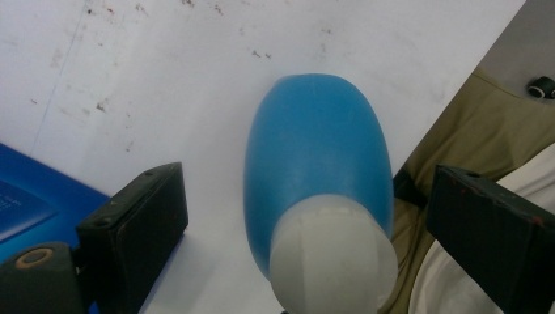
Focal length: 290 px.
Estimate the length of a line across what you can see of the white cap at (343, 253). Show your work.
True size: about 3.2 cm
Edges: (270, 253), (394, 253)
Size in the image = 394 - 270 = 124 px
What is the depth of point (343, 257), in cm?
6.7
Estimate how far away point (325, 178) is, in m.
0.084
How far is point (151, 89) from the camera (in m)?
0.246
